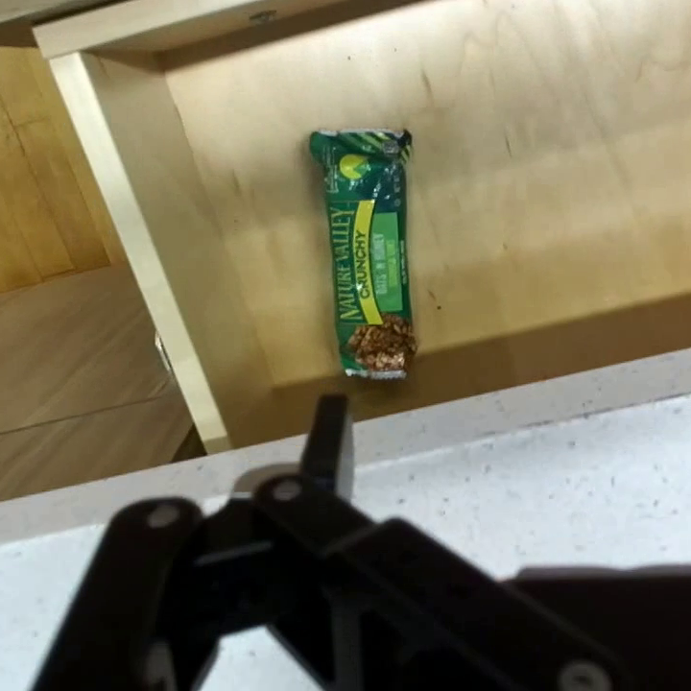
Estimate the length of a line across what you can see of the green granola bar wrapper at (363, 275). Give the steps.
Physical size ≈ 13.0 cm
Endpoints: (359, 129), (366, 377)
Size in the image = √((366 − 359)² + (377 − 129)²) = 248 px
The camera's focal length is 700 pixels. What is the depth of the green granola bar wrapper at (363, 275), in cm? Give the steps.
Depth = focal length × physical size ÷ size in the image = 700 × 13.0 ÷ 248 = 36.7 cm
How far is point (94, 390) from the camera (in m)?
0.50
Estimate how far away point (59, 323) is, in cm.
72.7
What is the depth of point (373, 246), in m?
0.36
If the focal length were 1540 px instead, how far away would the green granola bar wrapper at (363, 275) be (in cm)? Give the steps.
Depth = focal length × physical size ÷ size in the image = 1540 × 13.0 ÷ 248 = 80.7 cm
